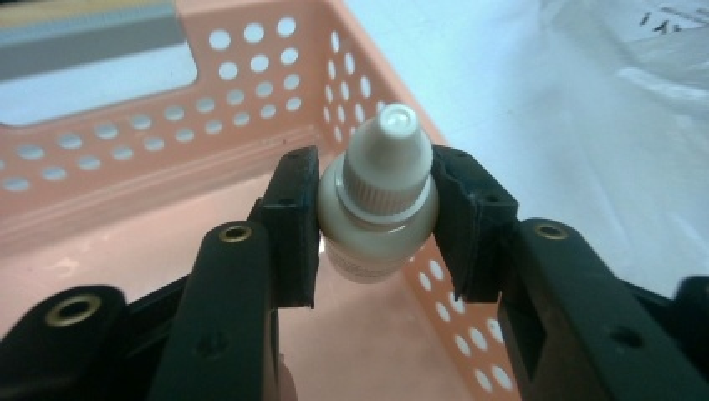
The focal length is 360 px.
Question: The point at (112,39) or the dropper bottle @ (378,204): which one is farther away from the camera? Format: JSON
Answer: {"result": "point at (112,39)"}

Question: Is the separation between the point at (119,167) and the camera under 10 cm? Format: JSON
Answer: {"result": false}

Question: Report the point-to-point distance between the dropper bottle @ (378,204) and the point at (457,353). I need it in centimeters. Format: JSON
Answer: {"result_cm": 10.6}

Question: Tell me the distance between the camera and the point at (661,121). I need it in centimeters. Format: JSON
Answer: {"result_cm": 25.1}

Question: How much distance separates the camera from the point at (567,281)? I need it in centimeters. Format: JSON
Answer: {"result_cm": 6.2}

